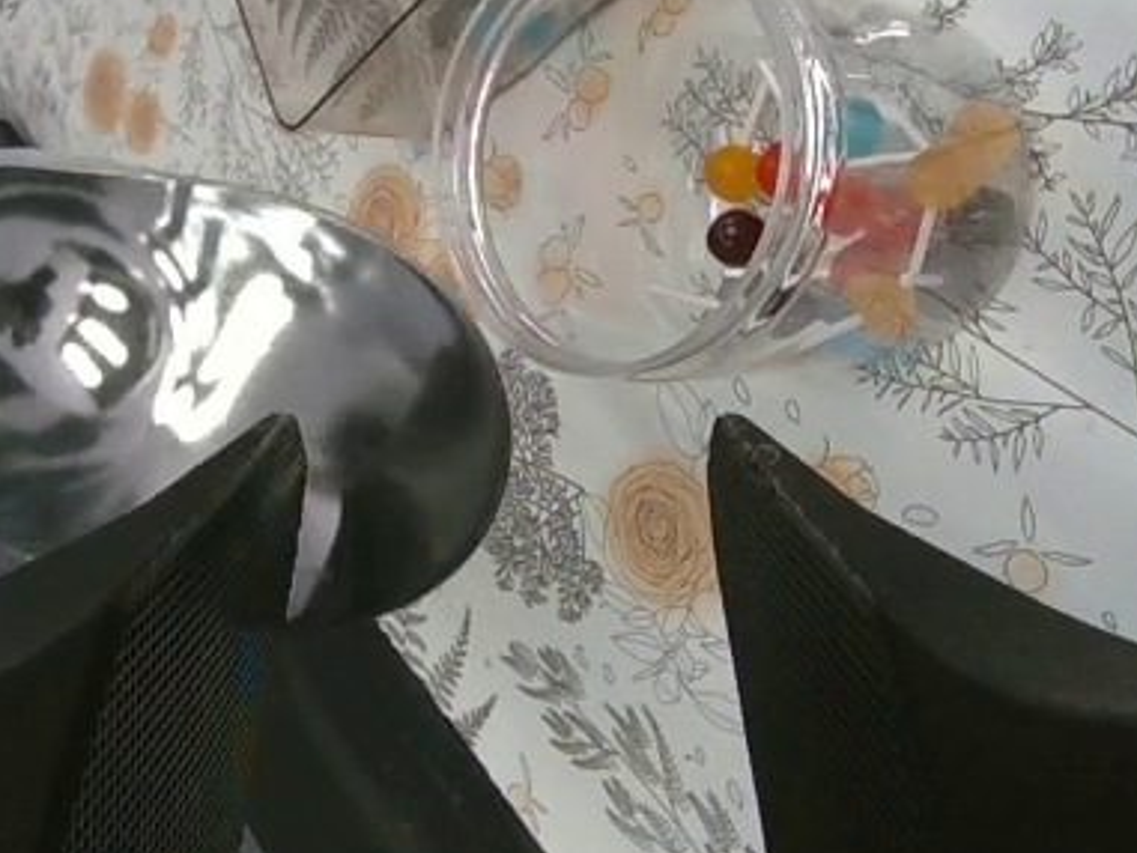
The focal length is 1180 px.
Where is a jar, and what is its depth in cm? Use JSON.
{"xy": [714, 162], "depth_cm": 28.6}
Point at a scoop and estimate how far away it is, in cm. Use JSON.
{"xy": [85, 326], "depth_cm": 17.1}
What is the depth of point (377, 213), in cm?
40.5
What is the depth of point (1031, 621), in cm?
8.3
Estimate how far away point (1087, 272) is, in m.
0.244
